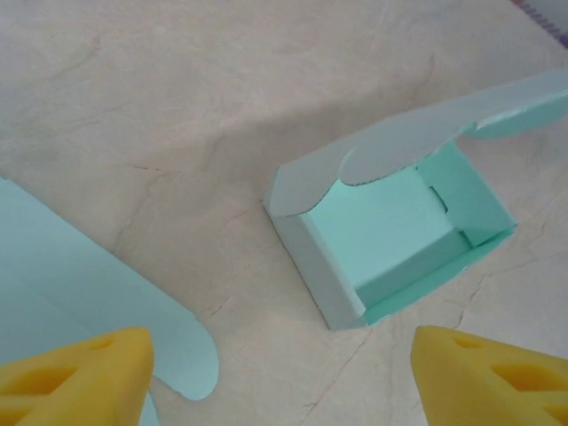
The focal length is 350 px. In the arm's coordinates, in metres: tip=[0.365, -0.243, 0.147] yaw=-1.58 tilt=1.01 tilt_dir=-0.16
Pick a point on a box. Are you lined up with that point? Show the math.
Box: pixel (390, 235)
Spot straight below the gripper: (229, 386)
Gap right in the picture ≈ 0.118 m
Gap up in the picture ≈ 0.106 m
Picture right, in the arm's axes = (cos(yaw), sin(yaw)) = (cos(-1.58), sin(-1.58)) = (-0.009, -1.000)
Picture up, in the arm's axes = (-sin(yaw), cos(yaw)) = (1.000, -0.009)
Move = gap right * picture right + gap up * picture up = 0.118 * (-0.009, -1.000) + 0.106 * (1.000, -0.009) = (0.105, -0.119) m
Goal = tip + move = (0.365, -0.243) + (0.105, -0.119) = (0.470, -0.362) m
Distance to move = sqrt(0.105^2 + (-0.119)^2) = 0.159 m
Lined up (within 0.02 m)? 0.159 >= 0.02, so no
